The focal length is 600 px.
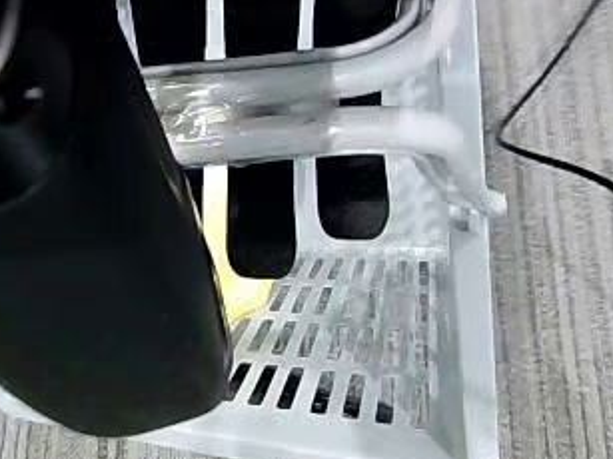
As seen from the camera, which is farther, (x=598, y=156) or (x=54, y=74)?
(x=598, y=156)

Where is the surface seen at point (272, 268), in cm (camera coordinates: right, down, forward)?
(-0.8, 0.9, 13.8)

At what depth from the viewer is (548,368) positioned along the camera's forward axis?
61.2cm

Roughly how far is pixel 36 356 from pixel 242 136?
0.053 meters

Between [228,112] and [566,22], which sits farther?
[566,22]

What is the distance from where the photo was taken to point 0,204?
0.051 m

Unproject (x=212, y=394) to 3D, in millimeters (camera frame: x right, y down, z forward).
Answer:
(-14, 24, 90)

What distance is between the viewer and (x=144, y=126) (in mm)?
63

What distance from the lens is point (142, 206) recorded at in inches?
2.49

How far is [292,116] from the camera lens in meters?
0.106

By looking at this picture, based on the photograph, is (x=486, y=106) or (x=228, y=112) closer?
(x=228, y=112)

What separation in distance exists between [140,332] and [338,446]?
0.863ft

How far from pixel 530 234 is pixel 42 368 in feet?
2.014

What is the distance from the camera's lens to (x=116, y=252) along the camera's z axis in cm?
6.3

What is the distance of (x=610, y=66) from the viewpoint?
65.7 centimetres

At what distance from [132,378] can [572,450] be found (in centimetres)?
60.5

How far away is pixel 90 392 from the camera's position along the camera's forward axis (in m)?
0.076
